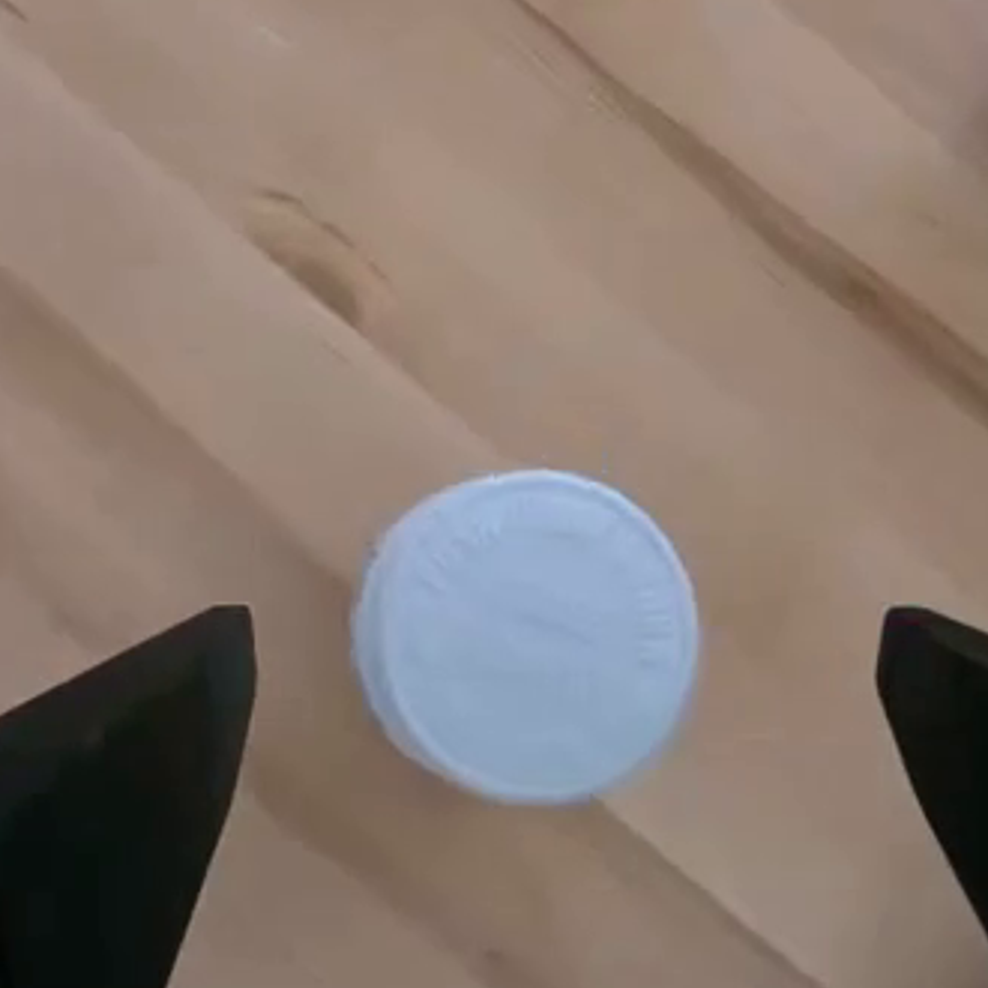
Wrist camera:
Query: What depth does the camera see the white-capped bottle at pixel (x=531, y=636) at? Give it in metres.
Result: 0.125 metres
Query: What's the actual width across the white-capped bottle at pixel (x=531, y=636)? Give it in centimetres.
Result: 4.7 centimetres
